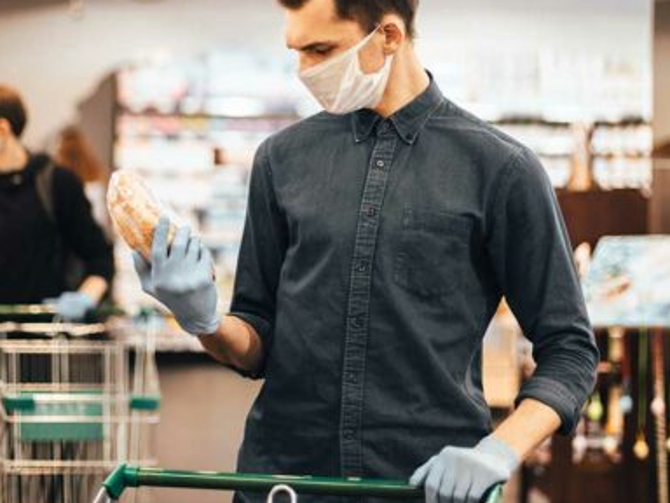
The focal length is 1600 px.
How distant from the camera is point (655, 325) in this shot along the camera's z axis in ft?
18.5

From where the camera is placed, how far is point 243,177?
1395 cm

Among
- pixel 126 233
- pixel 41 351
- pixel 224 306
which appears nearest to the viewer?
pixel 126 233

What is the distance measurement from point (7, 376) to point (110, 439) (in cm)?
73

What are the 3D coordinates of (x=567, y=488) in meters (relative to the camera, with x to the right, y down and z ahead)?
(0.87, 0.89, 6.07)

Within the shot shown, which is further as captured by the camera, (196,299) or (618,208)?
(618,208)

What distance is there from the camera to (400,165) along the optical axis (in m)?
2.54

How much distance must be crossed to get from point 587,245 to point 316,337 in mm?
3908

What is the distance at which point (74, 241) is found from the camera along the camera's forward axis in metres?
5.44

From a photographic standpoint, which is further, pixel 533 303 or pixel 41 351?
pixel 41 351

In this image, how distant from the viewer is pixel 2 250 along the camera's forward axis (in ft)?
17.7

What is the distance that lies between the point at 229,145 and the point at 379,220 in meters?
11.5

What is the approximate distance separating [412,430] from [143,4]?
491 inches

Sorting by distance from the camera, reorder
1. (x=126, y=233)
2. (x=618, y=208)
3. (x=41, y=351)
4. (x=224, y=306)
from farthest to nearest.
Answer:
(x=224, y=306) > (x=618, y=208) > (x=41, y=351) > (x=126, y=233)

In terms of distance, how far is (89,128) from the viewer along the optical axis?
14625 millimetres

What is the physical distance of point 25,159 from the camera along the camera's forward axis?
5447 mm

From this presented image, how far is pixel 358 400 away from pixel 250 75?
457 inches

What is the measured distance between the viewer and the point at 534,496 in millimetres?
6379

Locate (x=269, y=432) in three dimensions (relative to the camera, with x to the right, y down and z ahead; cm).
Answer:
(-10, 29, 256)

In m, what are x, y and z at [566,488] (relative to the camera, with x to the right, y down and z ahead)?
(0.87, 0.89, 6.07)

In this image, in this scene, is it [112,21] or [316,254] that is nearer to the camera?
[316,254]

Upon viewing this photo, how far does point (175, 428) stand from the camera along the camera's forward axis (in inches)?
375

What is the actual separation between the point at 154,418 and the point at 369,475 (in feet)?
6.94
